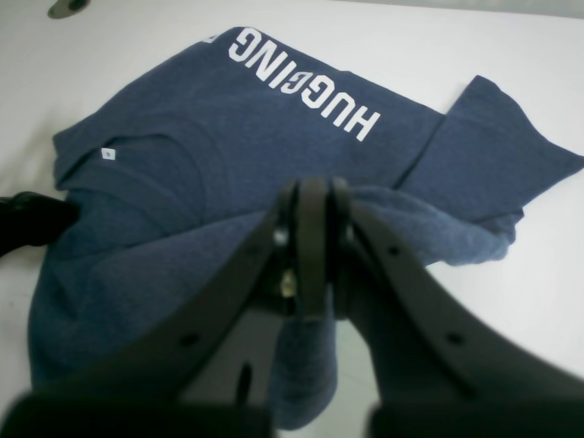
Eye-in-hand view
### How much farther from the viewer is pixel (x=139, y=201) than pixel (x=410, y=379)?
0.227 meters.

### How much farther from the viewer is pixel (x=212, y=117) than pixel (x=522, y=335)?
0.095 meters.

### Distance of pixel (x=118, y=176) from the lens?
0.300 meters.

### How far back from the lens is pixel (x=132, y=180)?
0.299 meters.

